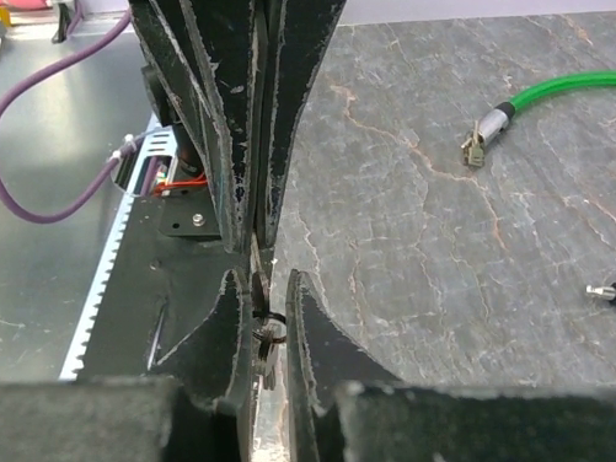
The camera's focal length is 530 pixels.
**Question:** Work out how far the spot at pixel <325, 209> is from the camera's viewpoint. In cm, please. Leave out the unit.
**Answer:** 46.5

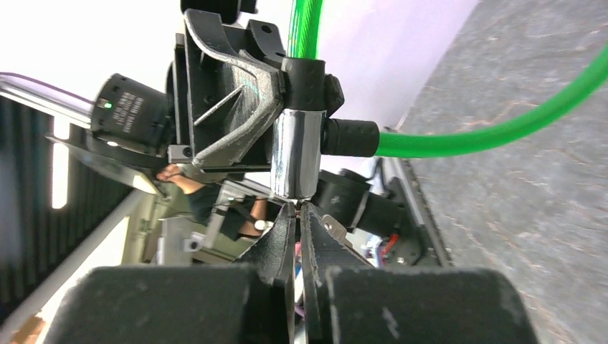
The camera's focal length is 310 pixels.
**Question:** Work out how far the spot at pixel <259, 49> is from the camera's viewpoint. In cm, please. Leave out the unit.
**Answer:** 19.7

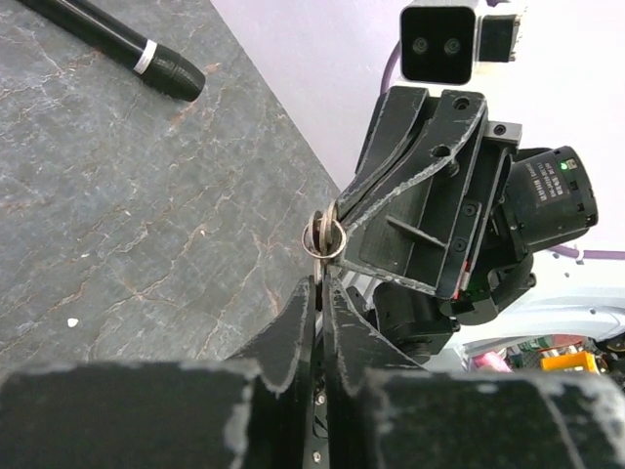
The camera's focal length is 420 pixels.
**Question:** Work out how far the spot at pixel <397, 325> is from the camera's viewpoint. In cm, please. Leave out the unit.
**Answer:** 41.2

